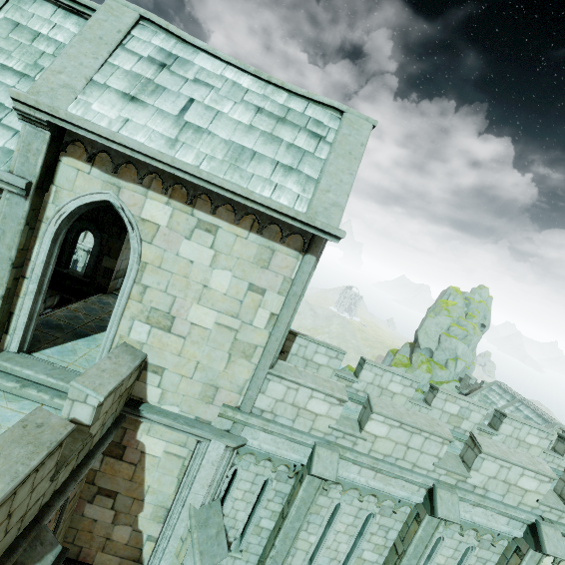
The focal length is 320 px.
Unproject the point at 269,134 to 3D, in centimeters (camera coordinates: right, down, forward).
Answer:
(-29, -331, 706)

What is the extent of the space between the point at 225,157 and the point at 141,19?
12.8ft

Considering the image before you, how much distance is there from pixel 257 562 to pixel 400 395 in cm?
681

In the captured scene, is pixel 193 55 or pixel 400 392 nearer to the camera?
pixel 193 55

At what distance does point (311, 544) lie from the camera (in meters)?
9.06

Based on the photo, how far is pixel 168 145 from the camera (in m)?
6.51

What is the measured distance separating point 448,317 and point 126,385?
159 feet

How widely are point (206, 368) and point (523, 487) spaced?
918 cm

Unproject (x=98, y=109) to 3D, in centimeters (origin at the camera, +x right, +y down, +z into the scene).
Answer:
(-363, -344, 642)

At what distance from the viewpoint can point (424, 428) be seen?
8.19 m

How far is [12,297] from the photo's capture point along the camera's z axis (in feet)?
24.6

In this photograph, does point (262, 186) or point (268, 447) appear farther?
point (268, 447)

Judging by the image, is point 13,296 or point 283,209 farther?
point 13,296

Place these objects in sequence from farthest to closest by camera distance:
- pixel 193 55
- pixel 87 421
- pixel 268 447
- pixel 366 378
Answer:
pixel 366 378 > pixel 268 447 > pixel 193 55 > pixel 87 421

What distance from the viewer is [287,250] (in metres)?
7.41

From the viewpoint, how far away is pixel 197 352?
7816 millimetres

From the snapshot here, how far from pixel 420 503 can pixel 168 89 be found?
12.0 meters

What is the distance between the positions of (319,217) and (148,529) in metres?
9.20

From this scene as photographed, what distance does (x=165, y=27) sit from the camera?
7.20 m

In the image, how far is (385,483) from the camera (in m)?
8.51

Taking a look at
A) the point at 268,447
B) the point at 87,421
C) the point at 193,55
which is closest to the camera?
the point at 87,421

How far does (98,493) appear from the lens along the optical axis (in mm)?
8467

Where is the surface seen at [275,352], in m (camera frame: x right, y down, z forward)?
(-0.16, 1.69, 7.78)
